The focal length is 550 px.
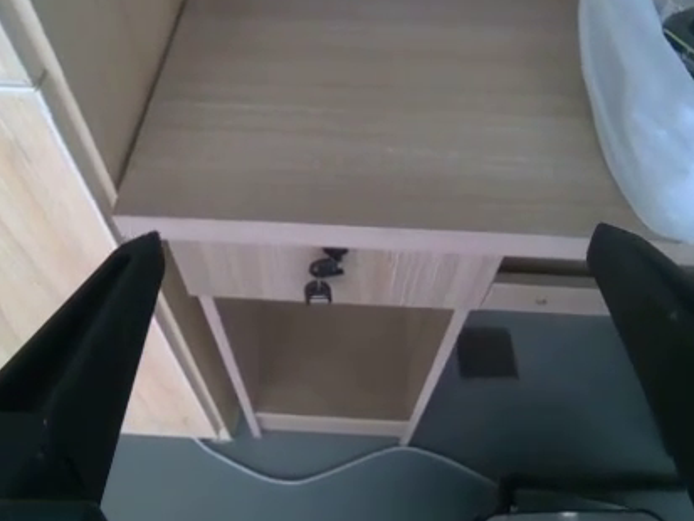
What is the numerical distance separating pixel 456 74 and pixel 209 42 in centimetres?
24.6

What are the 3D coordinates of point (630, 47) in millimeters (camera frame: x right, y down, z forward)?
(206, -155, 416)

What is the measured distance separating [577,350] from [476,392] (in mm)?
248

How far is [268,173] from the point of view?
1.504 feet

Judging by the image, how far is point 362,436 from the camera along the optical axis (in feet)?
3.497

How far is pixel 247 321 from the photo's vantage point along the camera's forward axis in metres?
0.841

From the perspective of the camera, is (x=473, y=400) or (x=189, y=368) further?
(x=473, y=400)

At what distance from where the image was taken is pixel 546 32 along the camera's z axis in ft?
1.937

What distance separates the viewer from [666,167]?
15.55 inches

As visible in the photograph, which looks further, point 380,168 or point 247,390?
point 247,390

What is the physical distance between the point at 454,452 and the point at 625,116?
2.593 ft

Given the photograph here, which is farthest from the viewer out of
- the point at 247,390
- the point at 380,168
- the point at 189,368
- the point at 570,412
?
the point at 570,412

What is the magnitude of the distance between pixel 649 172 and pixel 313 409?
0.696 m

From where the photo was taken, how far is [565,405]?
1.121 metres

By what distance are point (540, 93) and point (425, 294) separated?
21.8cm

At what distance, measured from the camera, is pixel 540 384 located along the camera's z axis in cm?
114.8

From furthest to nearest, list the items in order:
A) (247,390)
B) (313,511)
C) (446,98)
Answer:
(313,511) > (247,390) > (446,98)

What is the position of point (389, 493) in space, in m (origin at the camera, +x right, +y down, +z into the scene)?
(0.075, 0.423, 1.008)

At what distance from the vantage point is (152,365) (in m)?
0.703

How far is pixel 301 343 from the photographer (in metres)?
1.029

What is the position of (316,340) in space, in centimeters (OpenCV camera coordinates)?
(-5.8, 15.0, 103.6)

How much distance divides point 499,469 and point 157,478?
63.5 centimetres

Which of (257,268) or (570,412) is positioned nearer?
(257,268)
